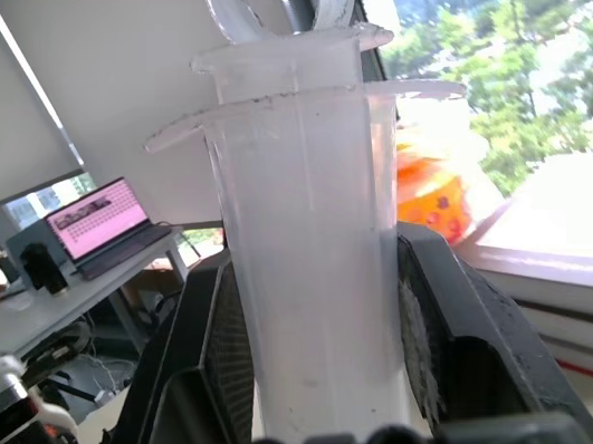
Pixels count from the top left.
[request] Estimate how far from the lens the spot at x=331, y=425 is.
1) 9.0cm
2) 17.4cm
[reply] 1
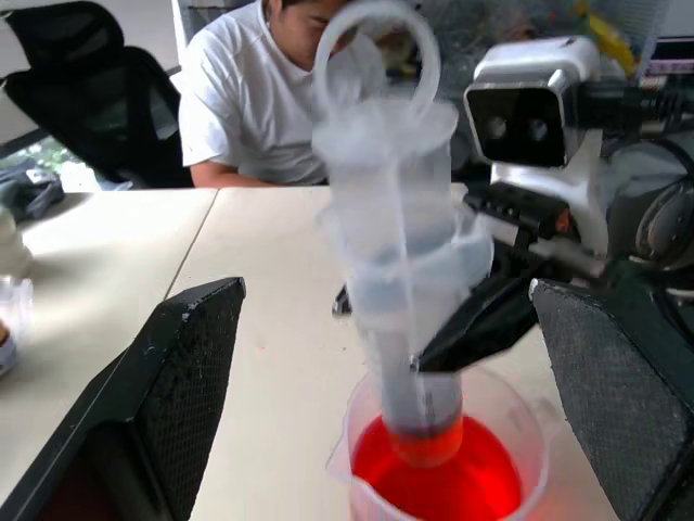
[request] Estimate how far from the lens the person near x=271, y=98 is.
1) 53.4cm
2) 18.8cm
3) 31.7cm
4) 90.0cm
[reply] 4
